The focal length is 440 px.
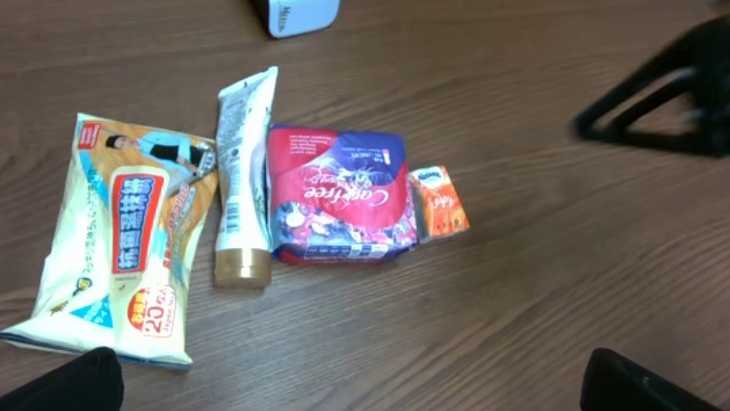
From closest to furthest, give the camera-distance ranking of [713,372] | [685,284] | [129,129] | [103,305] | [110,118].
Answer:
1. [103,305]
2. [129,129]
3. [110,118]
4. [713,372]
5. [685,284]

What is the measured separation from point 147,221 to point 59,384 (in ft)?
0.961

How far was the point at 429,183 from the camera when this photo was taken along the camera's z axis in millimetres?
458

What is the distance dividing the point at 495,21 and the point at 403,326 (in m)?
0.463

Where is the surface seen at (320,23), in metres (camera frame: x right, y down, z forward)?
(-0.053, -0.215, 0.524)

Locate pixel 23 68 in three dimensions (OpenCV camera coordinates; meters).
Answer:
(-0.327, -0.131, 0.406)

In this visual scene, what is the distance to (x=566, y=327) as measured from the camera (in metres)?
0.480

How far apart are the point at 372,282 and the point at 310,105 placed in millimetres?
207

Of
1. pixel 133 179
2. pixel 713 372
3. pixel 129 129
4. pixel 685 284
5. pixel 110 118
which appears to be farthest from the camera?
pixel 685 284

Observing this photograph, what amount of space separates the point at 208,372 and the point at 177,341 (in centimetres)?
5.0

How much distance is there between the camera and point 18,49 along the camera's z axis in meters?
0.412

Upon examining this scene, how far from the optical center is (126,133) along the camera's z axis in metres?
0.382

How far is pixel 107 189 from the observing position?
356mm

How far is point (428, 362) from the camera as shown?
418 millimetres

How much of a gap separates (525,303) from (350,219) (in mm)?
225

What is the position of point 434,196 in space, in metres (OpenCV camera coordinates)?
(0.070, -0.009, 0.453)

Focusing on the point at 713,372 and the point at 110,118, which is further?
the point at 713,372

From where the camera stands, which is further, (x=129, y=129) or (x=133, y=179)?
(x=129, y=129)

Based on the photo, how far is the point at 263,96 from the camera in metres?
0.412

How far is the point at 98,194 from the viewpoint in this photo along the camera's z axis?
356 millimetres

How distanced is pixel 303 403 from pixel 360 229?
6.16 inches

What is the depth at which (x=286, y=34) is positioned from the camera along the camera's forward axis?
1.673ft
